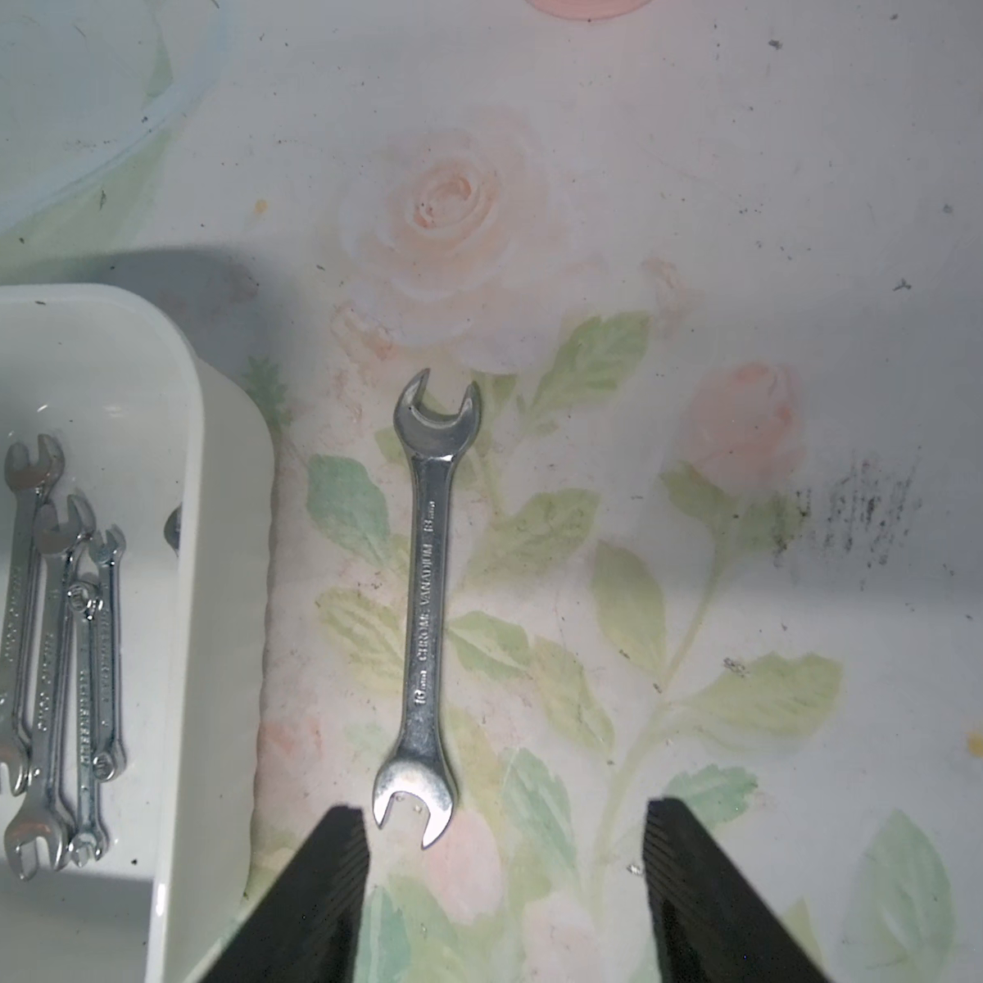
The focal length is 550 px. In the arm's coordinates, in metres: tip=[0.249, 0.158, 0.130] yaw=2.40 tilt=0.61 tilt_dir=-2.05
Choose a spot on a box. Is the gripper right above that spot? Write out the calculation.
Box: pixel (198, 443)
Going straight down, the gripper lands at: (547, 686)
Offset right in the picture ≈ -0.104 m
Offset up in the picture ≈ 0.078 m
Picture right, in the arm's axes = (cos(yaw), sin(yaw)) = (cos(2.40), sin(2.40)) = (-0.737, 0.675)
Picture up, in the arm's axes = (-sin(yaw), cos(yaw)) = (-0.675, -0.737)
Move = offset right * picture right + offset up * picture up = -0.104 * (-0.737, 0.675) + 0.078 * (-0.675, -0.737) = (0.024, -0.128) m
Target = tip + move = (0.249, 0.158) + (0.024, -0.128) = (0.273, 0.030) m
Distance to move = sqrt(0.024^2 + (-0.128)^2) = 0.130 m
Lined up (within 0.02 m)? 0.130 >= 0.02, so no
